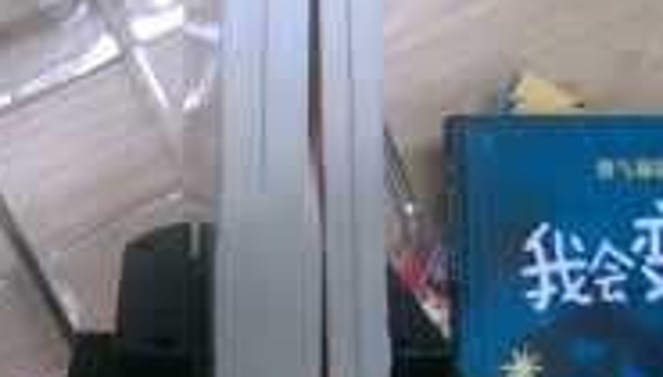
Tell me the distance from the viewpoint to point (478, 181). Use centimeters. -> 32.5 cm.
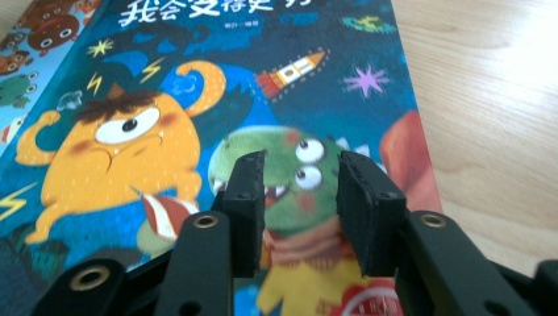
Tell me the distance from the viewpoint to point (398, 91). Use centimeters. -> 13.9 cm.
